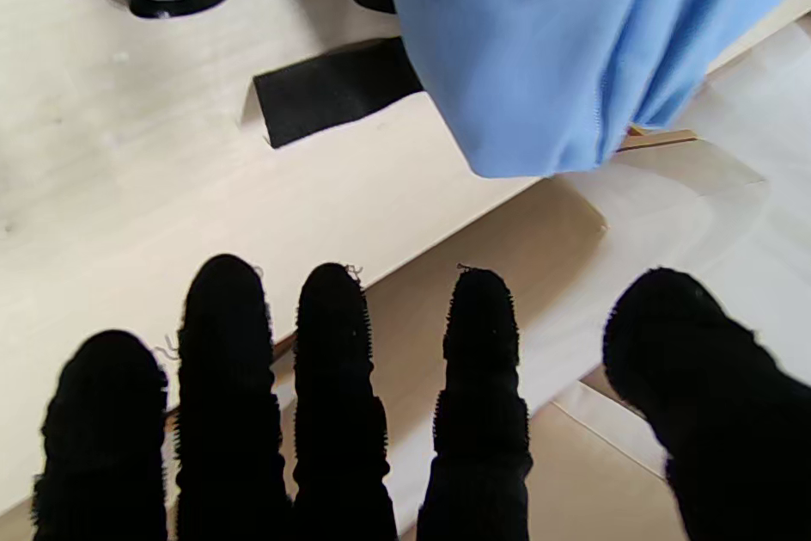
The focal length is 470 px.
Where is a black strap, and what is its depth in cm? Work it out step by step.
Position in the image: (334, 88)
Edge pixels: (323, 52), (348, 123)
Apparent size = √((348 - 323)² + (123 - 52)²) = 75 px
Actual size ≈ 2.7 cm
Depth = focal length × actual size / apparent size = 470 × 2.7 / 75 = 16.9 cm
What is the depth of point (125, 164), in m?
0.16
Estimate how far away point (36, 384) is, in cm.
22.0
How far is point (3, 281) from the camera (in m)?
0.16
